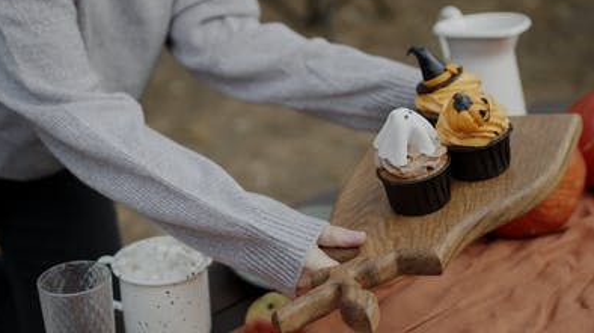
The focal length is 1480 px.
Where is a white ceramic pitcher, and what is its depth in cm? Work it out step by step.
Position in the image: (486, 50)
Endpoints: (453, 6), (525, 113)
Apparent span = √((525 - 453)² + (113 - 6)²) = 129 px
Physical span ≈ 14.4 cm
Distance = focal length · physical span / apparent span = 1480 · 14.4 / 129 = 165.2 cm
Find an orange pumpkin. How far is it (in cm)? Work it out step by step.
Position in the image: (551, 205)
Endpoints: (504, 237), (585, 171)
Apparent span = √((585 - 504)² + (237 - 171)²) = 104 px
Physical span ≈ 11.0 cm
Distance = focal length · physical span / apparent span = 1480 · 11.0 / 104 = 156.5 cm
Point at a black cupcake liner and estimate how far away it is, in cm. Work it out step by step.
Position in the image: (418, 192)
Endpoints: (388, 198), (450, 187)
Apparent span = √((450 - 388)² + (198 - 187)²) = 63 px
Physical span ≈ 5.7 cm
Distance = focal length · physical span / apparent span = 1480 · 5.7 / 63 = 133.9 cm
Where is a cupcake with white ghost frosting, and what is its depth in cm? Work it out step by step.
Position in the image: (412, 164)
Endpoints: (397, 109), (425, 213)
Apparent span = √((425 - 397)² + (213 - 109)²) = 108 px
Physical span ≈ 9.8 cm
Distance = focal length · physical span / apparent span = 1480 · 9.8 / 108 = 134.3 cm
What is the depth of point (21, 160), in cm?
163.0
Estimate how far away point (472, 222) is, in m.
1.331
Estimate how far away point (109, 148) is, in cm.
133.7
